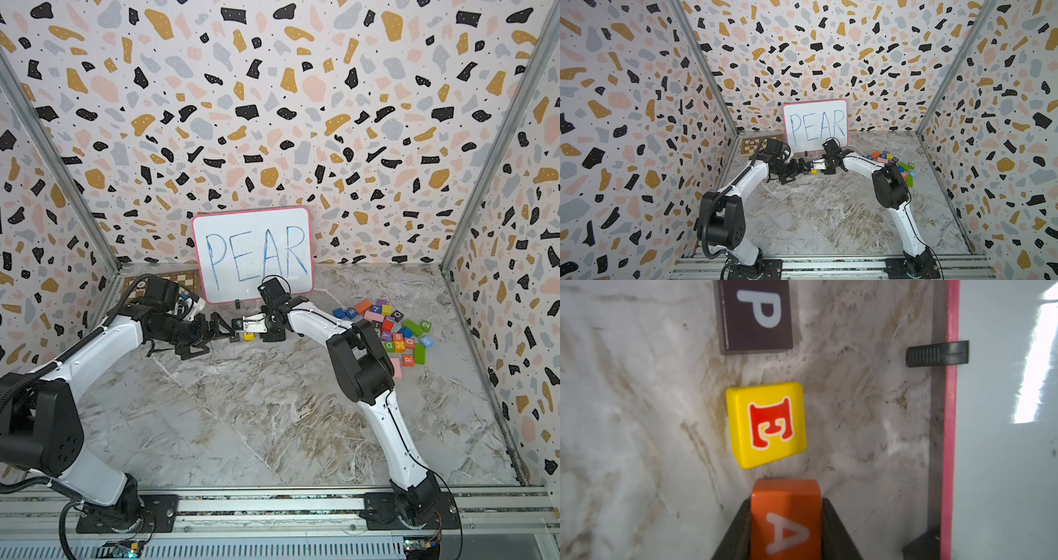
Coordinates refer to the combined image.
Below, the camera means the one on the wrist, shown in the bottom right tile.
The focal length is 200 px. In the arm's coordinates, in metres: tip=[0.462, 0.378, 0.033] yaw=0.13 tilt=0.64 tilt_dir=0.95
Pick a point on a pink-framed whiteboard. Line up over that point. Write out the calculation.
Pink-framed whiteboard: pixel (1014, 434)
Where the gripper would land: (787, 510)
Offset right in the picture: about 0.127 m
Offset up in the picture: about 0.031 m
Picture right, in the arm's axes = (cos(yaw), sin(yaw)) = (cos(0.13), sin(0.13)) = (0.992, 0.130)
Picture up, in the arm's axes = (-sin(yaw), cos(yaw)) = (-0.130, 0.992)
Move = offset right * picture right + offset up * picture up = 0.127 * (0.992, 0.130) + 0.031 * (-0.130, 0.992) = (0.122, 0.047) m
New position = tip + move = (0.462, 0.378) + (0.122, 0.047) = (0.584, 0.425) m
Length of the move = sqrt(0.122^2 + 0.047^2) = 0.131 m
Lined up already (within 0.02 m)? 0.131 >= 0.02, so no
